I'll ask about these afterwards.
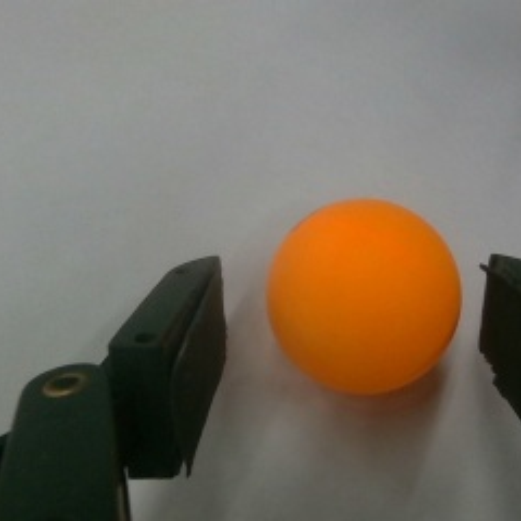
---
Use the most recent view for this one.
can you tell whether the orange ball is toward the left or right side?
Right
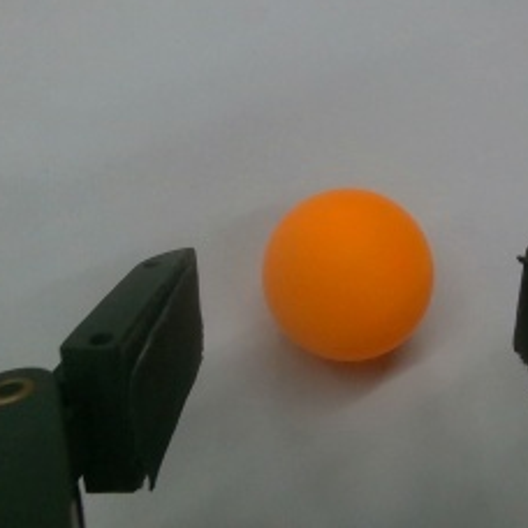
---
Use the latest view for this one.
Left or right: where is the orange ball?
Right
